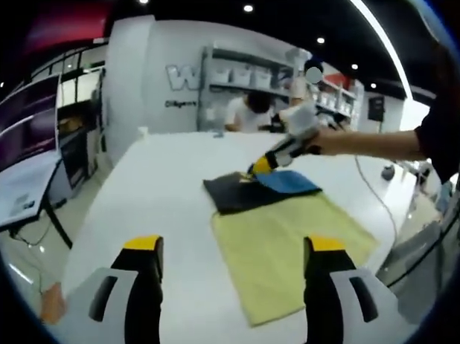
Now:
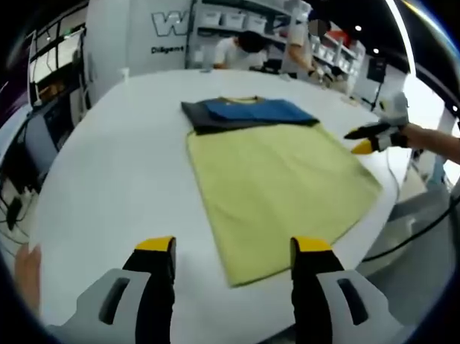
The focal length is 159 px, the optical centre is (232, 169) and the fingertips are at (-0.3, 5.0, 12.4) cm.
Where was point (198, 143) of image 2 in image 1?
[222, 224]
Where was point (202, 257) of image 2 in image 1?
[227, 309]
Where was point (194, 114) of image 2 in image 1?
[216, 194]
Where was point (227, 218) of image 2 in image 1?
[248, 283]
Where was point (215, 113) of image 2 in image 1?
[233, 192]
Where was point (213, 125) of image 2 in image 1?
[233, 207]
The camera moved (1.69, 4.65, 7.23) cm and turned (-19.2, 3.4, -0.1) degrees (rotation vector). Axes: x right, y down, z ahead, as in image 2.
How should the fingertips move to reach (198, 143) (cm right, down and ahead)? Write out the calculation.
Same point in image 1: (222, 224)
Lens distortion: too large to triangulate
Estimated depth ~ 25.8 cm
Right of the camera ~ -5.7 cm
Down from the camera ~ -4.3 cm
Offset = (right, down, depth) - fingertips = (-5.7, -4.3, 25.8) - (-0.3, 5.0, 12.4) = (-5.4, -9.3, 13.4) cm
If I closed now, would that point be between the fingertips? no
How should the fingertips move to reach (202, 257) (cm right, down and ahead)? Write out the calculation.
Same point in image 1: (227, 309)
Lens distortion: too large to triangulate
Estimated depth ~ 13.3 cm
Right of the camera ~ -2.9 cm
Down from the camera ~ 8.4 cm
Offset = (right, down, depth) - fingertips = (-2.9, 8.4, 13.3) - (-0.3, 5.0, 12.4) = (-2.6, 3.4, 0.9) cm
If I closed now, would that point be between the fingertips? no
